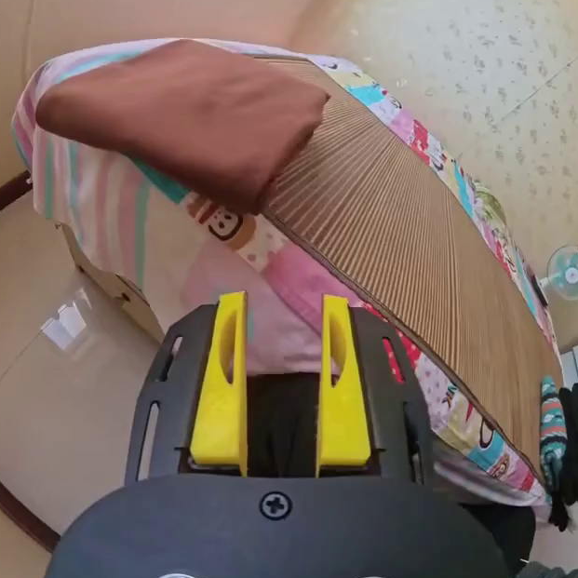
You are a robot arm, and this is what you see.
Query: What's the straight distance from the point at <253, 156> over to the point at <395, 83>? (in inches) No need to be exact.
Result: 79 inches
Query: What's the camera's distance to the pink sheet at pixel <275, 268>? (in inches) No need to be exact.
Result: 13 inches
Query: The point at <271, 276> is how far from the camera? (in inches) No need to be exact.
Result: 13 inches
